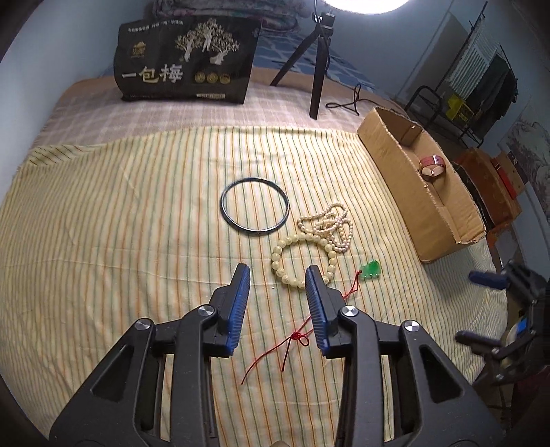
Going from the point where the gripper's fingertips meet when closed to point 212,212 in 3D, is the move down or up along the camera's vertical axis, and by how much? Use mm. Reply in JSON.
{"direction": "up", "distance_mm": 39}

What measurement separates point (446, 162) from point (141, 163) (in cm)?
50.1

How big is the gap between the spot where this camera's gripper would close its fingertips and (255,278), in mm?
52

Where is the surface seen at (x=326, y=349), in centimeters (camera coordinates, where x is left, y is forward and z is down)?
(-1.8, 6.3, 4.7)

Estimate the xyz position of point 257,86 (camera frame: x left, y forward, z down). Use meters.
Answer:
(0.035, 0.362, -0.257)

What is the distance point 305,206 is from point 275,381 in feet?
0.574

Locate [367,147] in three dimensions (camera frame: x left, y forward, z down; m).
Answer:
(-0.154, 0.320, -0.117)

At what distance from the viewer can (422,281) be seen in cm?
21.7

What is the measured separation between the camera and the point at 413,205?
0.237 metres

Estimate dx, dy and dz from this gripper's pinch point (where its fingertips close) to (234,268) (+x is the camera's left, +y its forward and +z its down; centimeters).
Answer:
(3.5, 4.6, 0.9)

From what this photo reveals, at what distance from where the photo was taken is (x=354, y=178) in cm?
27.9

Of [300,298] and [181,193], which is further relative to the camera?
[181,193]

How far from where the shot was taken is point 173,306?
144mm

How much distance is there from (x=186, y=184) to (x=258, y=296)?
5.19 inches

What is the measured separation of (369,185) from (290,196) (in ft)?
0.418

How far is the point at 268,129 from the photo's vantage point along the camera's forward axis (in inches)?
10.97

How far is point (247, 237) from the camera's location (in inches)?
7.63

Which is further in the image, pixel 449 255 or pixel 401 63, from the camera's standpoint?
pixel 401 63

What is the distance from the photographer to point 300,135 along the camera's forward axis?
0.291 m

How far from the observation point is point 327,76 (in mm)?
547

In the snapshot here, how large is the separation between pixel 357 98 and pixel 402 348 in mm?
560

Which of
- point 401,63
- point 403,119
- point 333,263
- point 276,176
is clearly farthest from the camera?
point 401,63

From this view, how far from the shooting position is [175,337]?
6.3 cm

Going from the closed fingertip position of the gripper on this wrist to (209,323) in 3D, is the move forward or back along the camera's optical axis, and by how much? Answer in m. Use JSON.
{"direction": "back", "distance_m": 0.058}

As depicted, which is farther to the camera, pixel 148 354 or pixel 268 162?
pixel 268 162

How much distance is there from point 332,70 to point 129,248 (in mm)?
814

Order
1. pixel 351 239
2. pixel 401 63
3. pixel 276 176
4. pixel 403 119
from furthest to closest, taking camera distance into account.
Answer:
1. pixel 401 63
2. pixel 403 119
3. pixel 276 176
4. pixel 351 239
